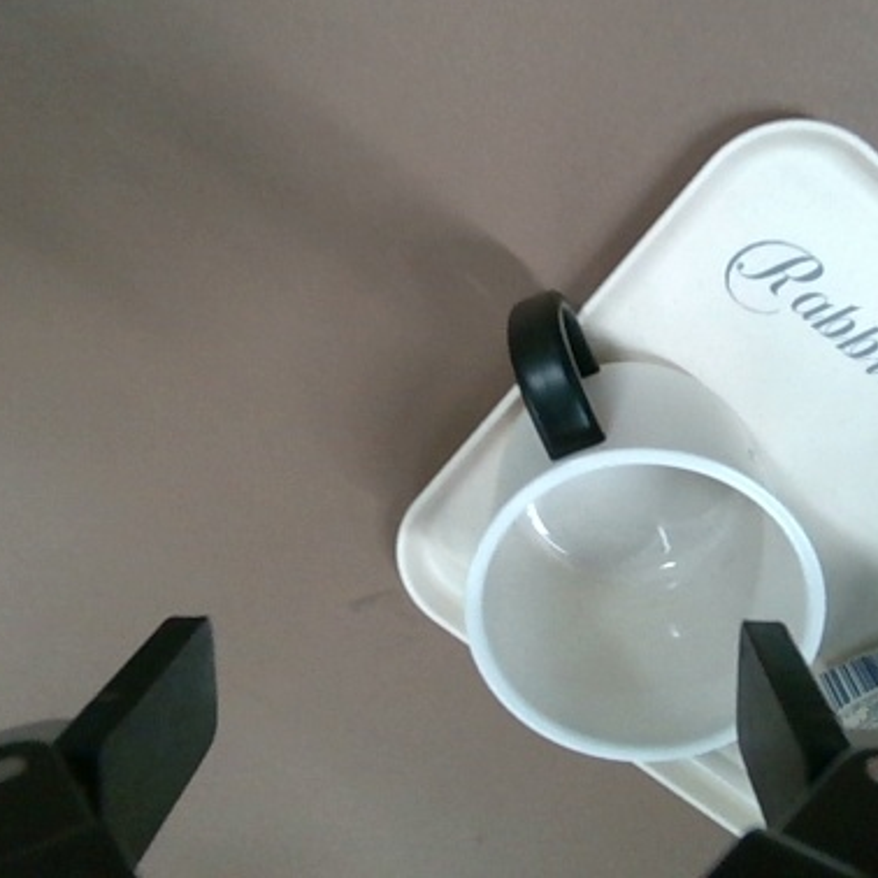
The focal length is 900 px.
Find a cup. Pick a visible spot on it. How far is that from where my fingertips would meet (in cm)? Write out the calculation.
Where the fingertips would meet: pixel (475, 670), depth ≈ 16.4 cm
Cup: pixel (642, 535), depth ≈ 32.3 cm
Ahead = object depth - fingertip depth = 32.3 - 16.4 = 15.9 cm
Right of the fingertips ≈ 5.0 cm
Down from the fingertips ≈ 1.1 cm
Total distance = √(ahead² + right² + down²) = √(15.9² + 5.0² + 1.1²) = 16.7 cm
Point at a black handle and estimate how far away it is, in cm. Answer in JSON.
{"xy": [553, 356], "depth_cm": 23.6}
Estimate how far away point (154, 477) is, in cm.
33.0
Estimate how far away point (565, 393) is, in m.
0.23
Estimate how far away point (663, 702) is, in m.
0.27
